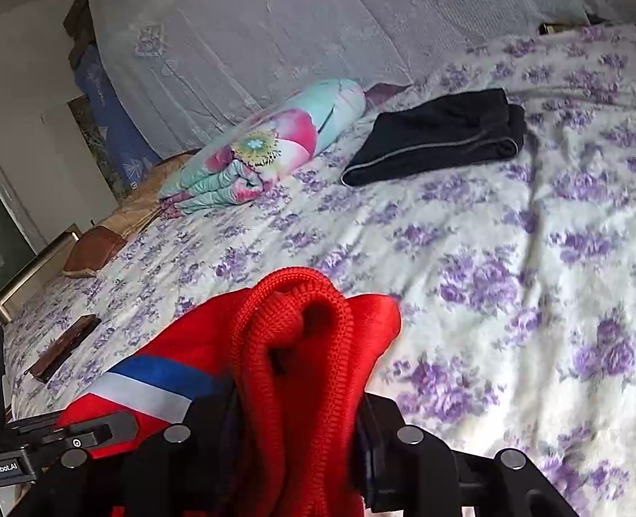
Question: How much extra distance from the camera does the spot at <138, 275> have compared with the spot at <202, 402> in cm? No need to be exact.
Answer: ~50 centimeters

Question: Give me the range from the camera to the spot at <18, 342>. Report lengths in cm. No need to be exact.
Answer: ~61 centimeters

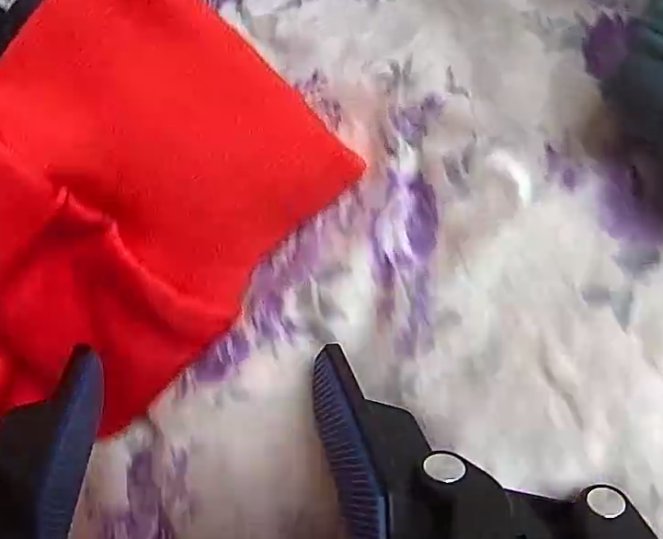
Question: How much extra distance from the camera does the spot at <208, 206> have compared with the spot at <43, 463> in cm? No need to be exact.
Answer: ~4 centimeters

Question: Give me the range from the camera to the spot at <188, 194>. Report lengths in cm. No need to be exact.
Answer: ~12 centimeters

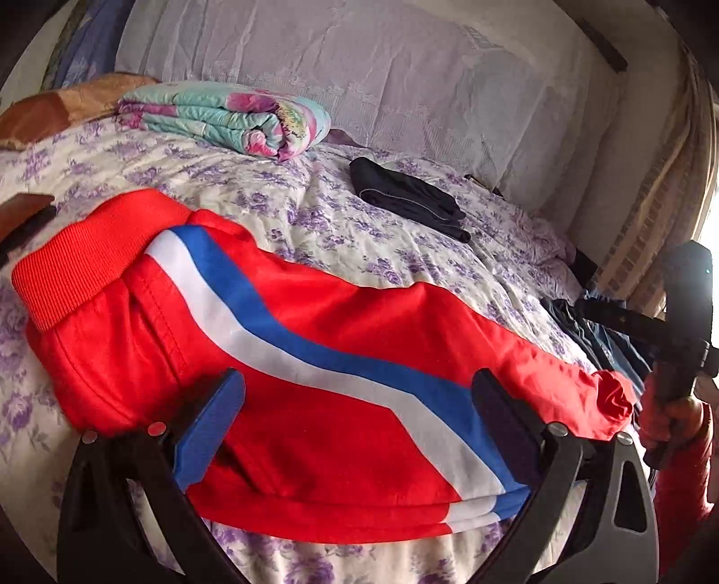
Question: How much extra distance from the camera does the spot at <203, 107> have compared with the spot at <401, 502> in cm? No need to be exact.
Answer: ~27 centimeters

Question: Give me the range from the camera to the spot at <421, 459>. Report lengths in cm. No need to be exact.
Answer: ~11 centimeters

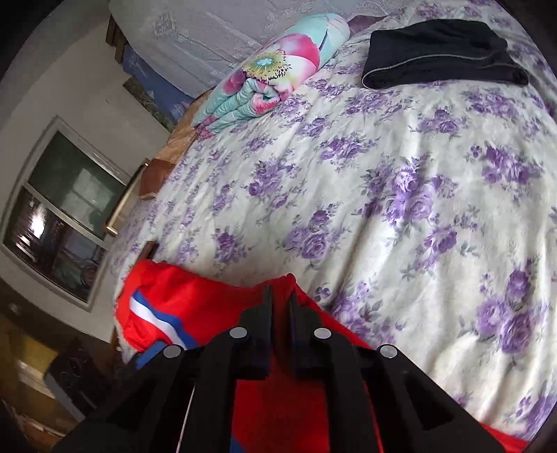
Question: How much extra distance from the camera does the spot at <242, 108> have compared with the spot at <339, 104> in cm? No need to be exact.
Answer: ~15 centimeters

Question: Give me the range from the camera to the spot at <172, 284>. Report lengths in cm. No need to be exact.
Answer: ~20 centimeters

